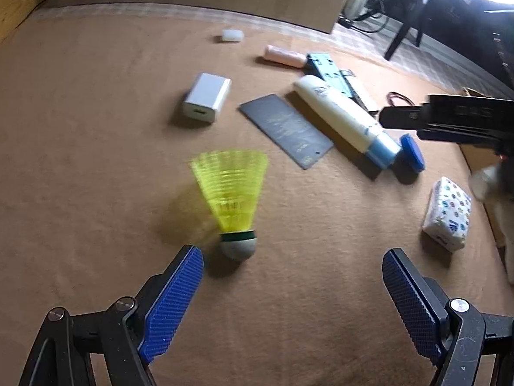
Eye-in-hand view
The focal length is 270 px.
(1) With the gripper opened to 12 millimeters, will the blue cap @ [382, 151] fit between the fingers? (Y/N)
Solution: N
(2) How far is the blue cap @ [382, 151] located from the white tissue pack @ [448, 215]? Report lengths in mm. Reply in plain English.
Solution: Between the blue cap @ [382, 151] and the white tissue pack @ [448, 215], the distance is 101 millimeters.
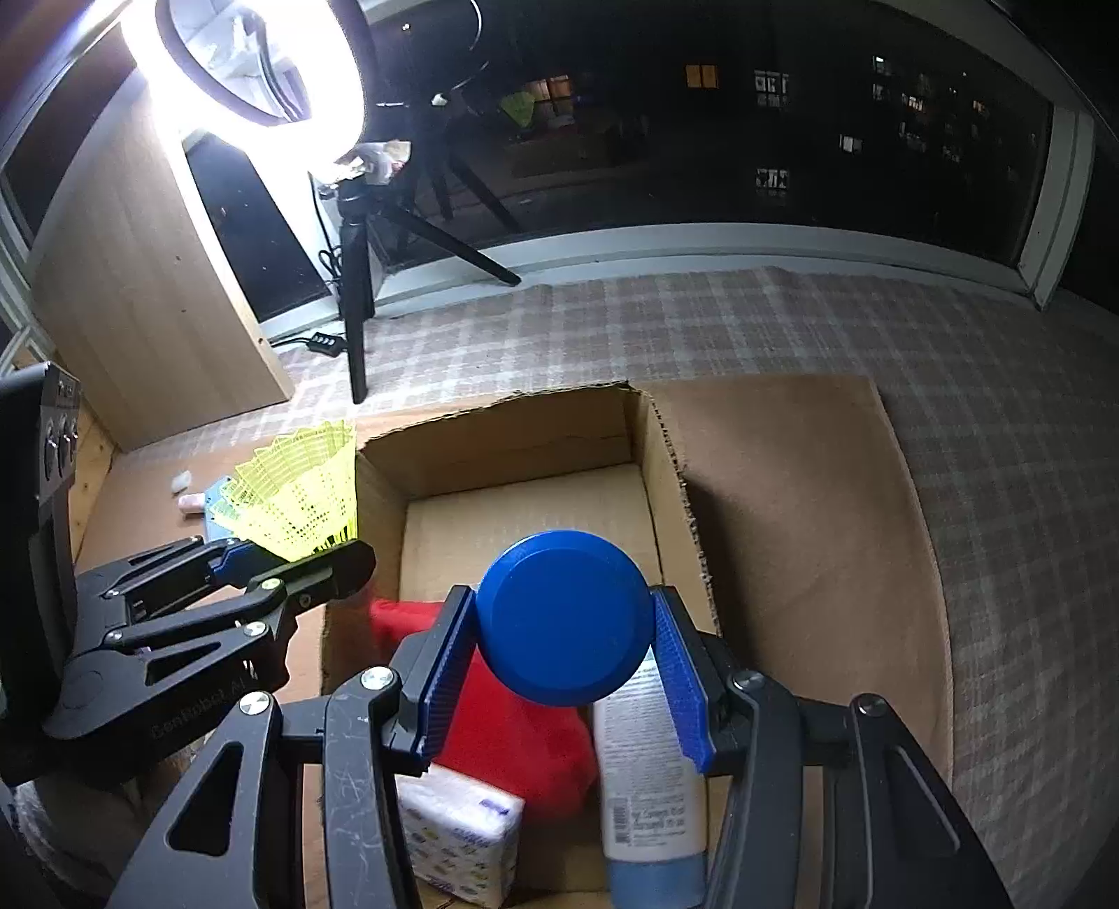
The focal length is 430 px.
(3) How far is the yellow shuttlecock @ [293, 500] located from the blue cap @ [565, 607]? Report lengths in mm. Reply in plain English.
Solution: Between the yellow shuttlecock @ [293, 500] and the blue cap @ [565, 607], the distance is 112 millimeters.
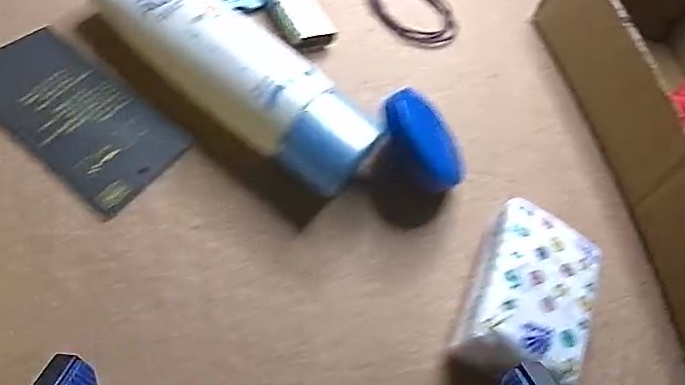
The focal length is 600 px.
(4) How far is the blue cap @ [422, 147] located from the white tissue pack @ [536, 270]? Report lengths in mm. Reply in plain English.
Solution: Between the blue cap @ [422, 147] and the white tissue pack @ [536, 270], the distance is 70 millimeters.
